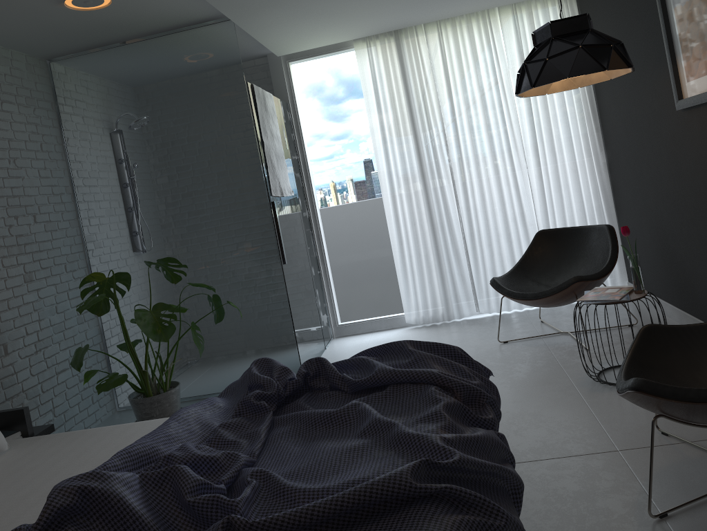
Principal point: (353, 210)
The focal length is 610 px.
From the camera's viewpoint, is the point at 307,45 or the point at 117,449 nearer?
the point at 117,449

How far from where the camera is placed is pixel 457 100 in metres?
5.06

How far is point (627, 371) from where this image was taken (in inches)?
90.1

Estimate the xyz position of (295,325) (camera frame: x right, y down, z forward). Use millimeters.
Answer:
(-401, 798, 4239)

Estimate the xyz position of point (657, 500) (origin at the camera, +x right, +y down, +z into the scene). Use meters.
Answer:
(1.04, 0.98, 2.08)

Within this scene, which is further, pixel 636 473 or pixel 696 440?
pixel 696 440

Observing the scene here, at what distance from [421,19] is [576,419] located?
3236 millimetres

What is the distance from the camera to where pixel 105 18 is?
3.73 m

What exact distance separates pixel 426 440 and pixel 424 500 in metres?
0.20

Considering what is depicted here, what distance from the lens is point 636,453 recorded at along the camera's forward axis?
2418 millimetres

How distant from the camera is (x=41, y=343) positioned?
3.74m

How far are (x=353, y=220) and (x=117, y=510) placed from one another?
160 inches

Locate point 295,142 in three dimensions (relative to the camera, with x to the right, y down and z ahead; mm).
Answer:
(-508, -593, 5306)

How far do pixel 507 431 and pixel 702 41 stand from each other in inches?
82.0

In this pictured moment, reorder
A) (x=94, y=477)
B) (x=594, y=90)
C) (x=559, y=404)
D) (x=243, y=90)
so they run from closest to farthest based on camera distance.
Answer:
1. (x=94, y=477)
2. (x=559, y=404)
3. (x=243, y=90)
4. (x=594, y=90)

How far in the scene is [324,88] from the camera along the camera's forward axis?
5.34 m

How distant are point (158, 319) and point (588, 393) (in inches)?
89.5

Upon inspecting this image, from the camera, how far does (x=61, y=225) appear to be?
164 inches

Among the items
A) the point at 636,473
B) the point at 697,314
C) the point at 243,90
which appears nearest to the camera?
the point at 636,473

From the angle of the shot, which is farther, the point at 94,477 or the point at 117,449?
the point at 117,449

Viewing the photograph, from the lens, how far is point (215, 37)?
13.6ft

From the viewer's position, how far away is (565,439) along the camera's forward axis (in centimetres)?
265

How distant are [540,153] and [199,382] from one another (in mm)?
3211
